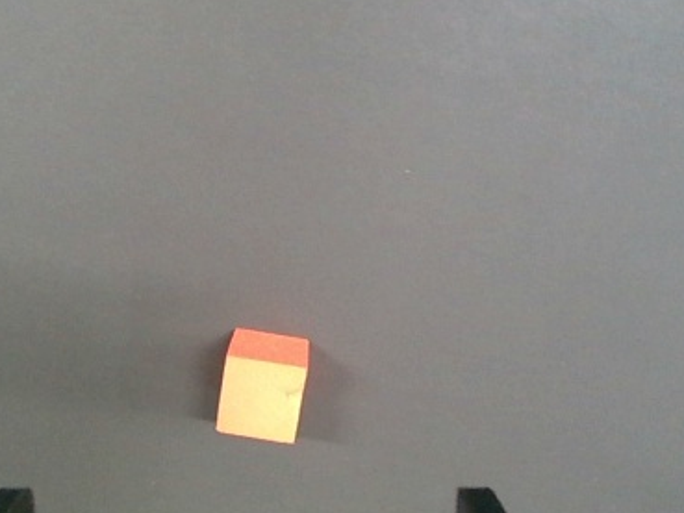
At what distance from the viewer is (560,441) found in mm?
604

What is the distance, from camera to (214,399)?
1.921 feet

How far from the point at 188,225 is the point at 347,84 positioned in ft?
0.531

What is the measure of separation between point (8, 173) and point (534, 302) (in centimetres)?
42.4

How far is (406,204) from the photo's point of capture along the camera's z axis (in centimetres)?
55.5

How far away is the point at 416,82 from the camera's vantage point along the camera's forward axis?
535 mm

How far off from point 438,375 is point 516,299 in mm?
86

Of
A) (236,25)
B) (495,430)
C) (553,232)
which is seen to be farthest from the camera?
(495,430)

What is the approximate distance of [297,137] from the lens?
1.773 feet

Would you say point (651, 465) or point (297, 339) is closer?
point (297, 339)

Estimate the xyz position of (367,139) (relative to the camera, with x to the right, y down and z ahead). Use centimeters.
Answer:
(1.8, -8.7, 54.3)

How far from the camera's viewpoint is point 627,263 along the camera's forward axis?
0.572 metres

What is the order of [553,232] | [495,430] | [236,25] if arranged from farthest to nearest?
1. [495,430]
2. [553,232]
3. [236,25]

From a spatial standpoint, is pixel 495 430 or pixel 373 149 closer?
pixel 373 149

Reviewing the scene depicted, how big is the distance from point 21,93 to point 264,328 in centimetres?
26.1

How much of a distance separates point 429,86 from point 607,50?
0.424 feet

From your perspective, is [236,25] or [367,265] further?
[367,265]

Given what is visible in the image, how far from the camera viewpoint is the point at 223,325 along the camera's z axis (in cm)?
57.2

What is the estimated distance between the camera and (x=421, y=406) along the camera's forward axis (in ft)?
1.947

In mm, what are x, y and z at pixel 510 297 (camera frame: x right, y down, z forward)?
(131, 32, 575)

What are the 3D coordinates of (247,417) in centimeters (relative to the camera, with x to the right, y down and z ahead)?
(-7.1, 12.0, 52.7)

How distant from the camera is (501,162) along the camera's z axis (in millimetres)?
550

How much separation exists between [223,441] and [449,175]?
0.936 feet
